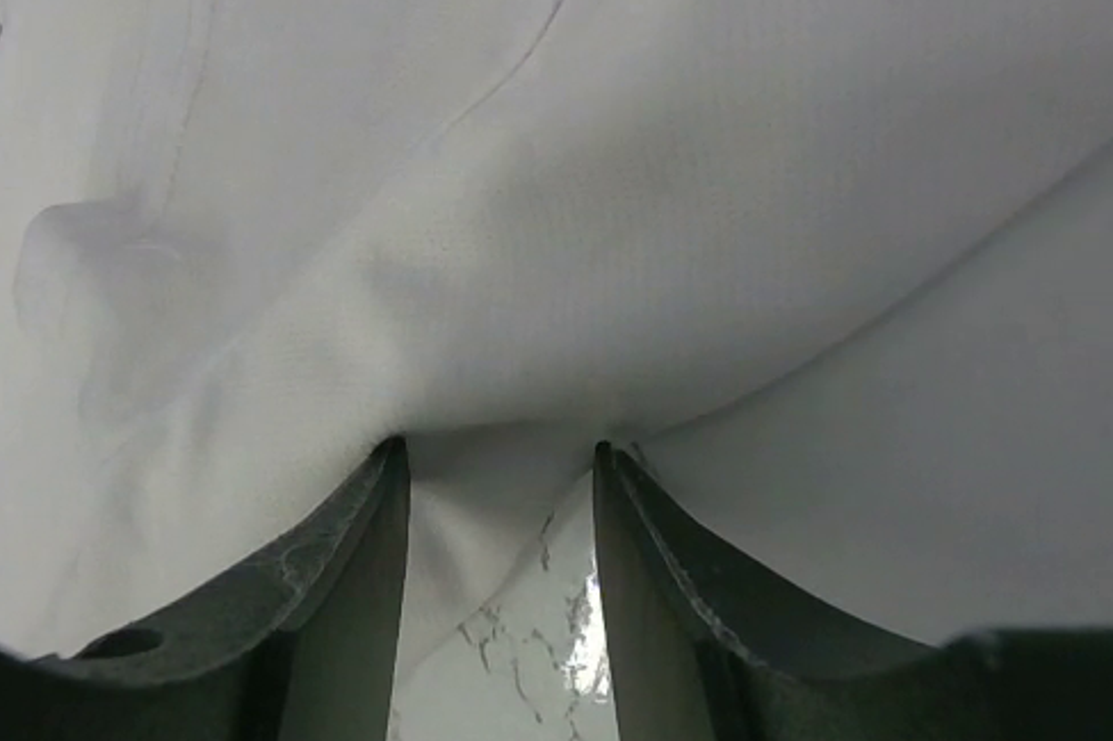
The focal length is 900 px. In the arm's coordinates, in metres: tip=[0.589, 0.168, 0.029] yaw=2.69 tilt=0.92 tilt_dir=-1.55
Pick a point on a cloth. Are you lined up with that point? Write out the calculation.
Cloth: at (502, 131)
Where the gripper would land if lowered vertically: (535, 455)
Error right in the image ≈ -0.003 m
Error up in the image ≈ 0.056 m
Image right, in the arm's axes = (cos(yaw), sin(yaw)) = (cos(2.69), sin(2.69)) = (-0.900, 0.436)
Image up, in the arm's axes = (-sin(yaw), cos(yaw)) = (-0.436, -0.900)
Move = error right × image right + error up × image up = -0.003 × (-0.900, 0.436) + 0.056 × (-0.436, -0.900) = (-0.022, -0.052) m
Target = tip + move = (0.589, 0.168) + (-0.022, -0.052) = (0.567, 0.116) m
Length of the move = √((-0.022)² + (-0.052)²) = 0.056 m
Lined up (within 0.02 m)? 0.056 ≥ 0.02, so no
